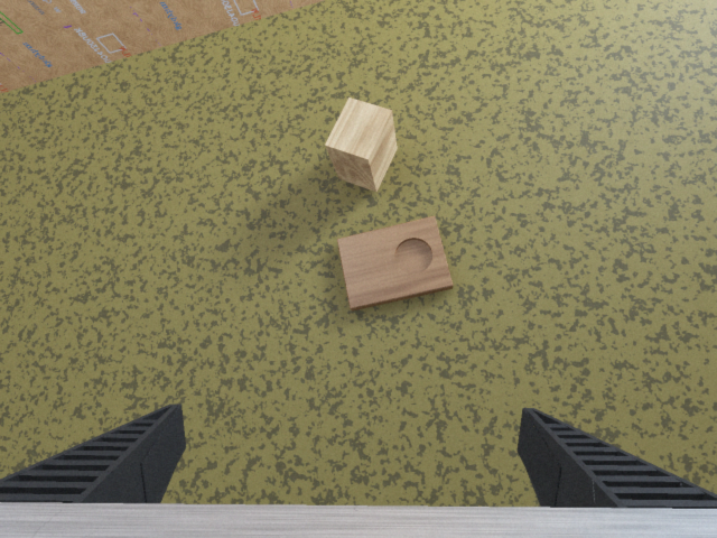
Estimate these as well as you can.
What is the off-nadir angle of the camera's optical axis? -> 18°
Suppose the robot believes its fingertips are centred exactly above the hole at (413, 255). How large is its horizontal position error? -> 96 millimetres
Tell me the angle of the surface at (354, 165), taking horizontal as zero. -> 90°
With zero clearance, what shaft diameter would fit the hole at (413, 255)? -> 24 millimetres
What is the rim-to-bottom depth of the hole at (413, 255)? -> 4 millimetres
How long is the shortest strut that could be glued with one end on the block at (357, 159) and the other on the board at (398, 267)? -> 30 millimetres
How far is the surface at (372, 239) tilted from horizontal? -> 0°
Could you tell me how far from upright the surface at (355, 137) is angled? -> 90°
